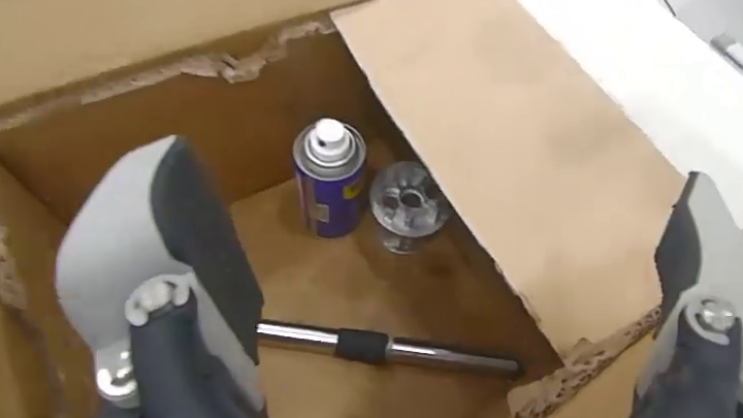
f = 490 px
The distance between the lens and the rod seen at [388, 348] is 31.8 centimeters.
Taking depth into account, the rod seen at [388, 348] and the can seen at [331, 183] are 11.5 centimeters apart.
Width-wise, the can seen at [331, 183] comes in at 4.2 centimeters.
